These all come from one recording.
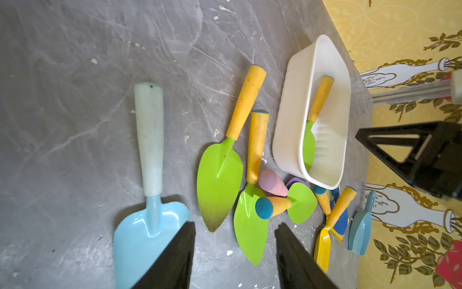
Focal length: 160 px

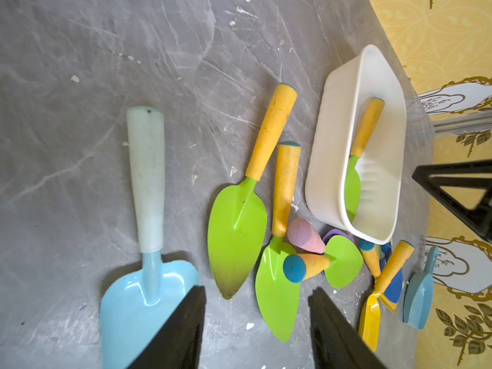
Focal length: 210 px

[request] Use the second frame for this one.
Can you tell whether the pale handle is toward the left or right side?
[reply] left
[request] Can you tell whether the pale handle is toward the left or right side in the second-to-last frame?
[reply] left
